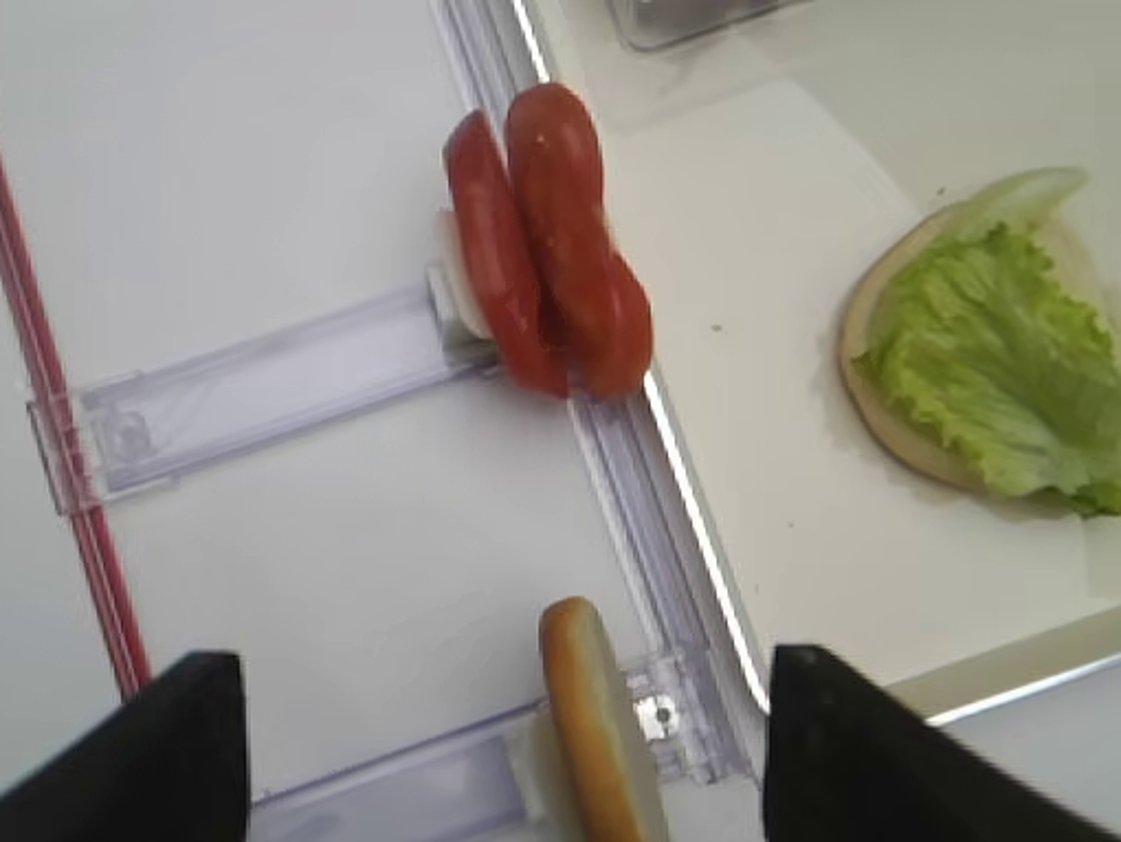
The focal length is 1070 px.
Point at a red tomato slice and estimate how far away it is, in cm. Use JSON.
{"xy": [500, 264], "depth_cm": 29.3}
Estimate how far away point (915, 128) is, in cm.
36.0
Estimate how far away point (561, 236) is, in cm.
29.7
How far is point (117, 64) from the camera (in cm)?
36.6
